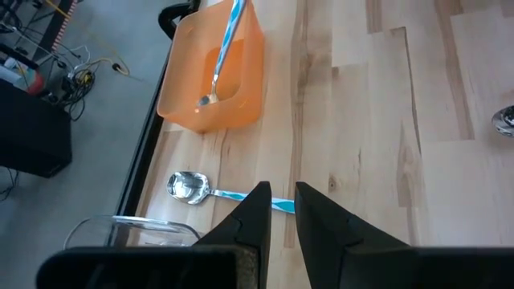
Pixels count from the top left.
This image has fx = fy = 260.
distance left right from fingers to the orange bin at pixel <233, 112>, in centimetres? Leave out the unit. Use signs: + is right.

-4.3

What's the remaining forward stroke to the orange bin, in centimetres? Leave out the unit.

21.8

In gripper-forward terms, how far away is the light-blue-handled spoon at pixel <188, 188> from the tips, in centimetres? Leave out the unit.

19.1

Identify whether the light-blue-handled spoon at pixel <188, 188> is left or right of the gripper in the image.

left

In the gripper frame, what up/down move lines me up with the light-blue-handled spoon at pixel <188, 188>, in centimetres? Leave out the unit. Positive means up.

-10.4

